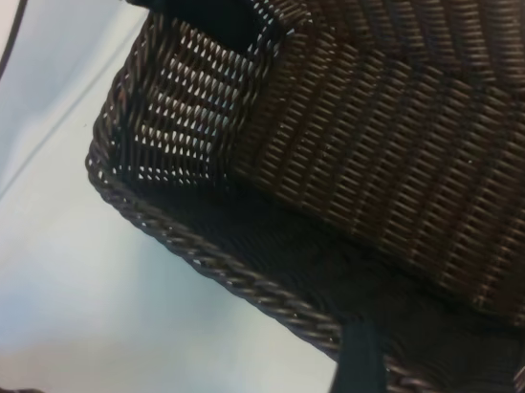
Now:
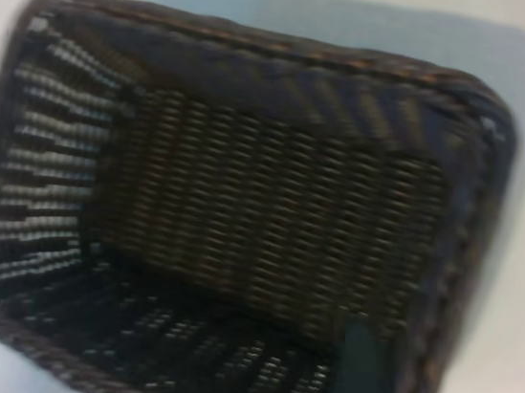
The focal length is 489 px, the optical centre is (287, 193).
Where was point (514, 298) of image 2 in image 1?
out of view
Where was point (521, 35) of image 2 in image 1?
out of view
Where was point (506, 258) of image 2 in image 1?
out of view
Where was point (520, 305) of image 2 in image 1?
out of view
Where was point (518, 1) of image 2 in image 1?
out of view
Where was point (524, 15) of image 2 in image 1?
out of view
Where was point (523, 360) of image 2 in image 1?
out of view
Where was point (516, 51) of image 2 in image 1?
out of view
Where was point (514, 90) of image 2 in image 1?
out of view
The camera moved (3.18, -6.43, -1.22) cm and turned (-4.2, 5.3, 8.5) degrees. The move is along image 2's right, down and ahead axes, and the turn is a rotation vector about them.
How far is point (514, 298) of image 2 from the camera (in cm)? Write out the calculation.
Match in image 1: out of view, so can't triangulate
Estimated depth ≈ 28.5 cm
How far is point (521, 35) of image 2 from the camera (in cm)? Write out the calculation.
Match in image 1: out of view, so can't triangulate
Estimated depth ≈ 28.9 cm
